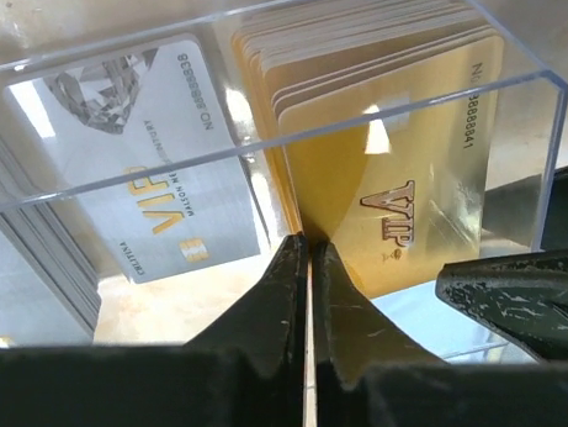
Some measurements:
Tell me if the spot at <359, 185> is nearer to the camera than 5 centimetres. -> No.
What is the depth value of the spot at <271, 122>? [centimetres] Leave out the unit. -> 11.9
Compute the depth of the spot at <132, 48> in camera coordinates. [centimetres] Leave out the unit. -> 14.1
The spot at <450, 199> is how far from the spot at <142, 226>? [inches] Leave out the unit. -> 4.0
